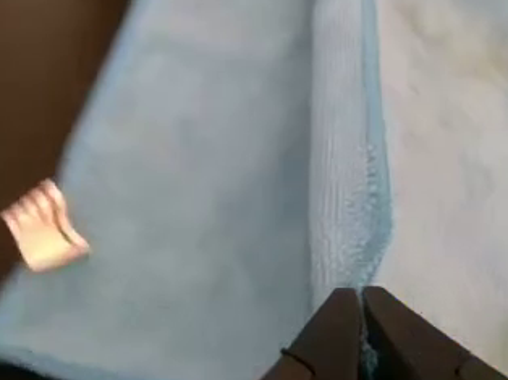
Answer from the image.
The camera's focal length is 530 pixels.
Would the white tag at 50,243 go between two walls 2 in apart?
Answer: Yes
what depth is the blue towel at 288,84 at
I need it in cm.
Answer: ~21.6 cm
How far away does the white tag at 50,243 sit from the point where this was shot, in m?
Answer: ~0.161 m
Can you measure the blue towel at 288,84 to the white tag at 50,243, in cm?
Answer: ~11.0 cm
